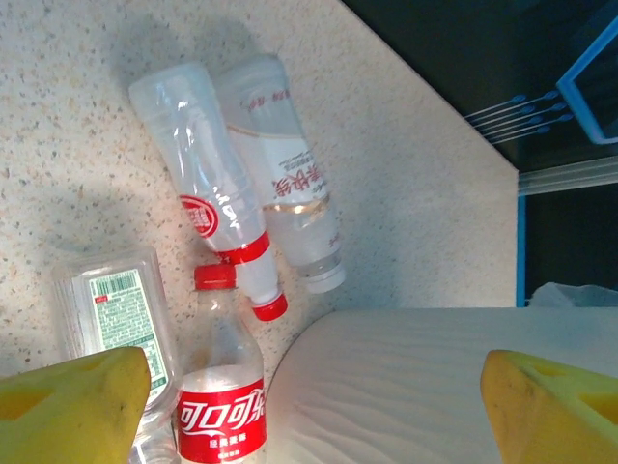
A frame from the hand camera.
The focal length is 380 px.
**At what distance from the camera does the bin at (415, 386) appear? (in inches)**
From the lens, the bin at (415, 386) is about 9.5 inches away.

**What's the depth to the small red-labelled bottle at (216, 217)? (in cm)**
The small red-labelled bottle at (216, 217) is at a depth of 26.8 centimeters.

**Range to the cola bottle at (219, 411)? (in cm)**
The cola bottle at (219, 411) is at a depth of 24.2 centimeters.

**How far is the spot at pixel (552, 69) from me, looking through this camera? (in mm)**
The spot at pixel (552, 69) appears at a camera distance of 515 millimeters.

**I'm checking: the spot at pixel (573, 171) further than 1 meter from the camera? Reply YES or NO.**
NO

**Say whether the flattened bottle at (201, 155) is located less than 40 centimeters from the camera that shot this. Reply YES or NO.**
YES

